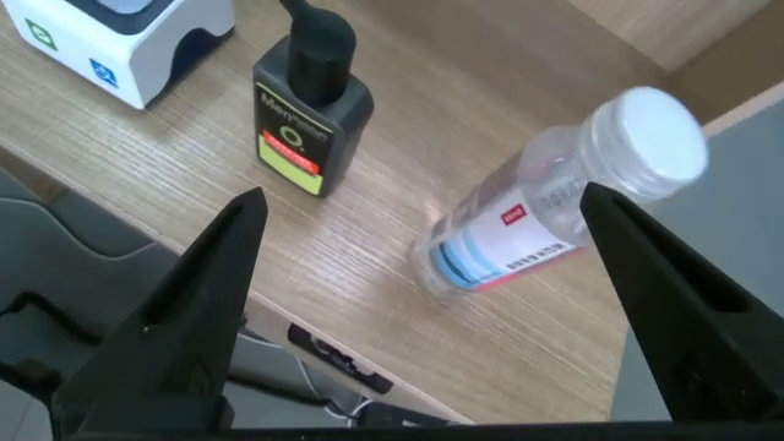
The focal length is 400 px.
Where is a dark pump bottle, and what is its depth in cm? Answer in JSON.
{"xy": [314, 99], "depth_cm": 21.6}
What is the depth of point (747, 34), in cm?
36.6
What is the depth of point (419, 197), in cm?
33.6
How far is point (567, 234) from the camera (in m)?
0.169
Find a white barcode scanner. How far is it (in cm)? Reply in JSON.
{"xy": [131, 43], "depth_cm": 25.2}
